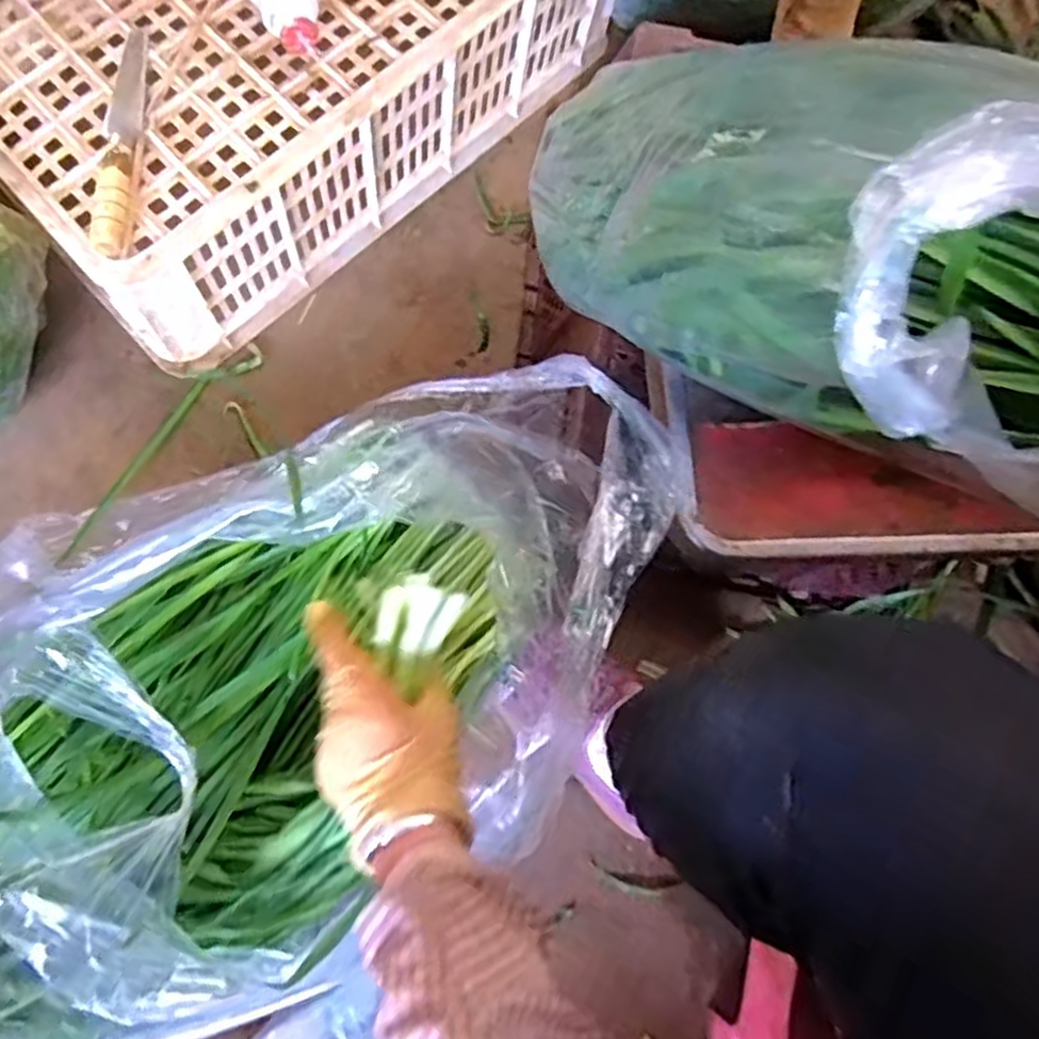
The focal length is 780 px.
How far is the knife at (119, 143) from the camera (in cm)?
58.9
